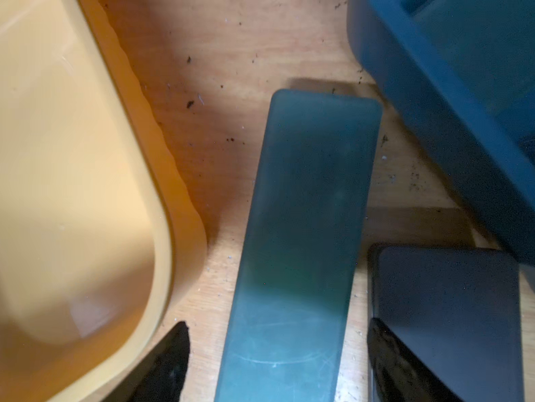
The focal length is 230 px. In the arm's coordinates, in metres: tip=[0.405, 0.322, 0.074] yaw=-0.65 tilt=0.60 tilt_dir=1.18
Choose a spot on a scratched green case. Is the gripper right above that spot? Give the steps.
Scratched green case: pixel (281, 359)
Going straight down, the gripper lands at: (291, 309)
Error right in the image ≈ -0.005 m
Error up in the image ≈ -0.024 m
Image right, in the arm's axes = (cos(yaw), sin(yaw)) = (cos(-0.65), sin(-0.65)) = (0.796, -0.605)
Image up, in the arm's axes = (-sin(yaw), cos(yaw)) = (0.605, 0.796)
Move = error right × image right + error up × image up = -0.005 × (0.796, -0.605) + (-0.024) × (0.605, 0.796) = (-0.018, -0.016) m
New position = tip + move = (0.405, 0.322) + (-0.018, -0.016) = (0.387, 0.306) m
Length of the move = √((-0.018)² + (-0.016)²) = 0.024 m
Lined up (within 0.02 m)? 0.024 ≥ 0.02, so no
